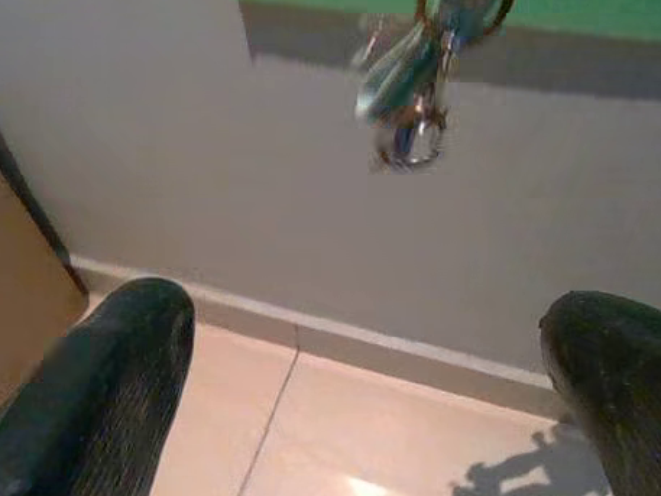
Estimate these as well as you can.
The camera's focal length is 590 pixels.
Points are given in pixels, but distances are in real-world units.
The segment joining the spot at column 135, row 412 and the spot at column 353, row 344 has a length of 82.0 cm.
The nearer to the camera, of the spot at column 156, row 307 and the spot at column 548, row 171, is the spot at column 156, row 307.
When the spot at column 353, row 344 and the spot at column 135, row 412 are compared by camera distance, the farther is the spot at column 353, row 344.
The distance between the lens and the spot at column 632, row 181 is 51.5 cm.
The z-distance from the camera to the spot at column 611, row 29 is 40.6 cm.
The actual distance between the spot at column 611, row 29 and the spot at column 548, row 171 is close to 15.1 cm.
The spot at column 190, row 10 appears at a camera distance of 51.9 cm.
